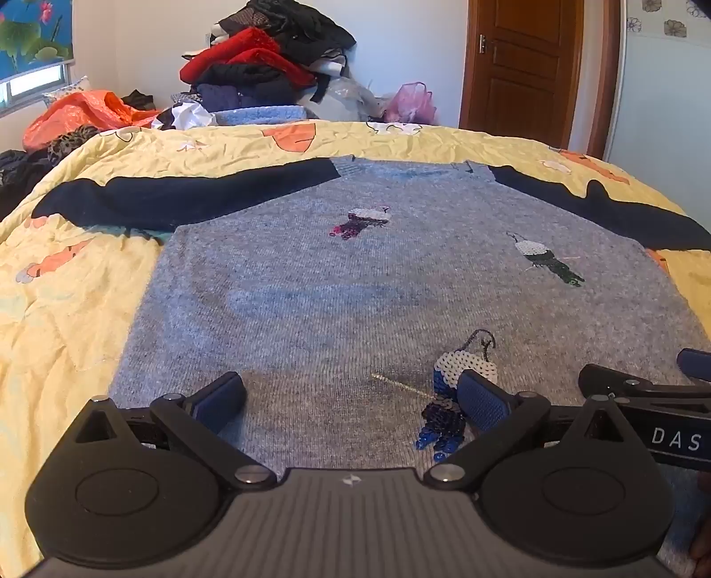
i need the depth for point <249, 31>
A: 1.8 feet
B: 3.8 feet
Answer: B
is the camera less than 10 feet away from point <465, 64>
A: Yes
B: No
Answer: A
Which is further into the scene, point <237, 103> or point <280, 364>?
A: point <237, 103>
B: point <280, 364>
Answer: A
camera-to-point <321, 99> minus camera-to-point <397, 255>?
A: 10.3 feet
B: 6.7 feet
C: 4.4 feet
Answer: C
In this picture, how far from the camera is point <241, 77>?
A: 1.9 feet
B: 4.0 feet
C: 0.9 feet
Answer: B
